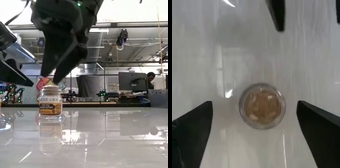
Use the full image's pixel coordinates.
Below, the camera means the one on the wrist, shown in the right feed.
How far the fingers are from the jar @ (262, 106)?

Roughly 9 mm

